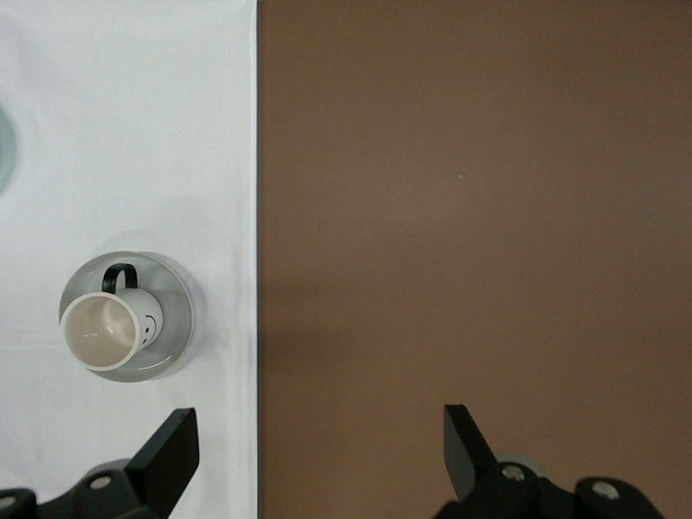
Q: Determine the distance from the surface at (515, 134) to the surface at (351, 416).
A: Going straight from the surface at (515, 134) to the surface at (351, 416) covers 456 mm.
Q: Compute the depth of the surface at (336, 167) in camera coordinates.
A: Relative to the camera, the surface at (336, 167) sits at a depth of 573 mm.
Q: What is the distance between the camera and the surface at (151, 284)?
A: Looking through the camera, the surface at (151, 284) is about 581 mm away.
Q: What's the z-distance of the surface at (515, 134) from the camera?
A: Along the camera's viewing axis, the surface at (515, 134) is 571 mm out.
